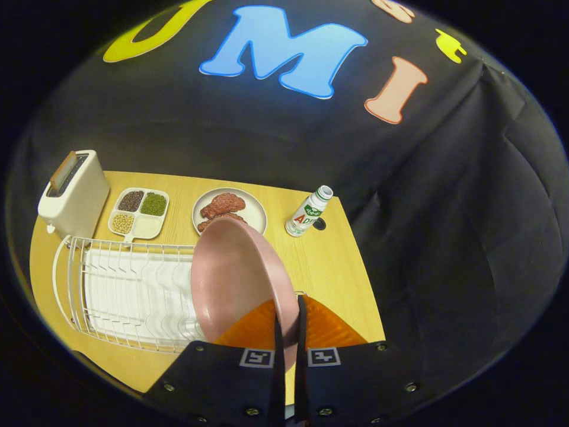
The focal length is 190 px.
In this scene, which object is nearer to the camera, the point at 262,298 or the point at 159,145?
the point at 262,298

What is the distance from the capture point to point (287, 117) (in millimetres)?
487

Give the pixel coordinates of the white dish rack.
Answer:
[127, 294]

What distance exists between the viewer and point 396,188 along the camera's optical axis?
0.802 metres

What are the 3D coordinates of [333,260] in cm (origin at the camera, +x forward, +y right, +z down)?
(56.7, 14.9, 16.5)

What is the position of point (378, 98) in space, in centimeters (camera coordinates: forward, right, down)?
(43.7, 27.6, -40.7)

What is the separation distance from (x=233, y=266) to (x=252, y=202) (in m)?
0.383

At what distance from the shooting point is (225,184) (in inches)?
24.41

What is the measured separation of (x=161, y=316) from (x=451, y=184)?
106.6 centimetres

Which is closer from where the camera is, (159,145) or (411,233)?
(159,145)

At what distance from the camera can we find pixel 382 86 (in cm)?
39.7

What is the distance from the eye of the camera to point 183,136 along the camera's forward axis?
0.467 metres

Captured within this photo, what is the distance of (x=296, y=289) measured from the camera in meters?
0.457

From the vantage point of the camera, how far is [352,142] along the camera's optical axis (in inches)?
23.39

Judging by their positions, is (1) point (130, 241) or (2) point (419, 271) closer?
(1) point (130, 241)

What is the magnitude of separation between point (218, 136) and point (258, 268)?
0.478 meters

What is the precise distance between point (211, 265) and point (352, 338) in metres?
0.203

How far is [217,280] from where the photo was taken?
0.225m
